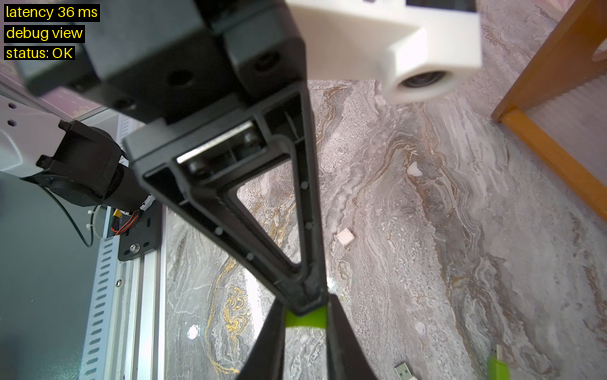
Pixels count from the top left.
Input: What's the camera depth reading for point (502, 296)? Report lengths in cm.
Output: 22.1 centimeters
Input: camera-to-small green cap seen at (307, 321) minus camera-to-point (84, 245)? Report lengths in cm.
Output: -28.4 centimeters
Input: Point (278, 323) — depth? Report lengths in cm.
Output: 7.6 centimeters
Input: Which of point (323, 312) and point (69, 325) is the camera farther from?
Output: Point (69, 325)
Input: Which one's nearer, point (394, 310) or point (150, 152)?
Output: Point (150, 152)
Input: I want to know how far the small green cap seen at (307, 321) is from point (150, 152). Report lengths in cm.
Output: 8.4 centimeters
